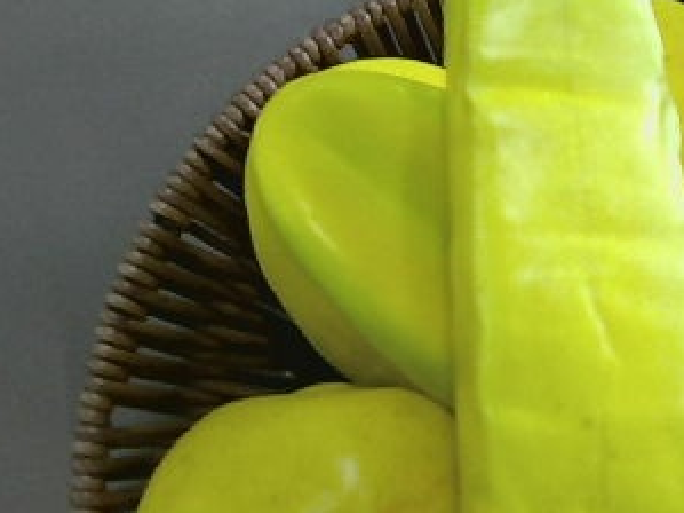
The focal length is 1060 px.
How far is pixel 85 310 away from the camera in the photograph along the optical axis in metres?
0.27

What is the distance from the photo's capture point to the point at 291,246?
0.20 meters

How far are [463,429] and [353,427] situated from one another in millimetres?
29

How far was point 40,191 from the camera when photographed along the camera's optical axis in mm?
272

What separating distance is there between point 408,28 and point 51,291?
11.1 centimetres

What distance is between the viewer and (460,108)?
0.539 ft

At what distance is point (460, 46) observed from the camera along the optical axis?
16.6cm

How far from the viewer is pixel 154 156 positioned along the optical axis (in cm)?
27.2

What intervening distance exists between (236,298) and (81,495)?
53 mm

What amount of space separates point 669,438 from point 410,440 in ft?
0.16

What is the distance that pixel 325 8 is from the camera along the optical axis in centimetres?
27.9

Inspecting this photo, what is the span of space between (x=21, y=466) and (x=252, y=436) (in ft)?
0.32

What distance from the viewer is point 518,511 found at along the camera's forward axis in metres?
0.15

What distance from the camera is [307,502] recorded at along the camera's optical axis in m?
0.17

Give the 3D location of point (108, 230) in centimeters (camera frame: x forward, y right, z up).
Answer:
(26.9, -5.9, 0.7)

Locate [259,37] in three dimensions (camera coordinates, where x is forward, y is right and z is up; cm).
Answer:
(27.7, -2.2, 5.8)

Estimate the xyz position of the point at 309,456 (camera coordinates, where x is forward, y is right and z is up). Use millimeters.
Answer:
(178, -5, -33)

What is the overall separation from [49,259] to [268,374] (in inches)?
2.61

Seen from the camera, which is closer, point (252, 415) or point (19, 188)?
point (252, 415)
